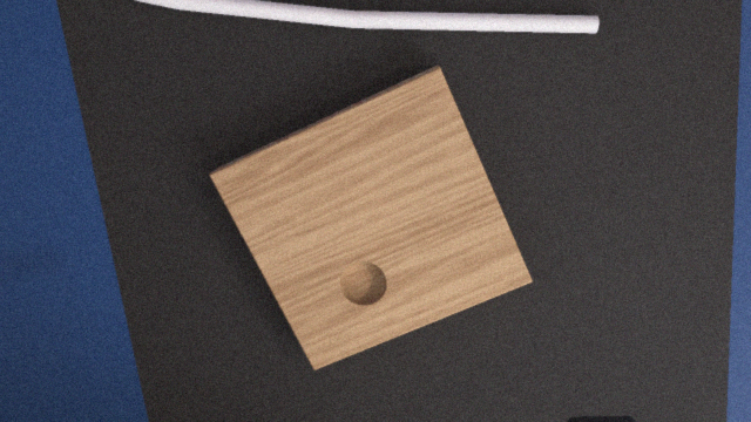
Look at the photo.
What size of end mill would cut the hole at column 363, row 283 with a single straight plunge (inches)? 0.6
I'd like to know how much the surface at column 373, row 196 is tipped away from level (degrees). 0
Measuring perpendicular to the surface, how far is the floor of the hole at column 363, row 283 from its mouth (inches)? 0.2
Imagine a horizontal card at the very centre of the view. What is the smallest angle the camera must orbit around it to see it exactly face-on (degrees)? 15
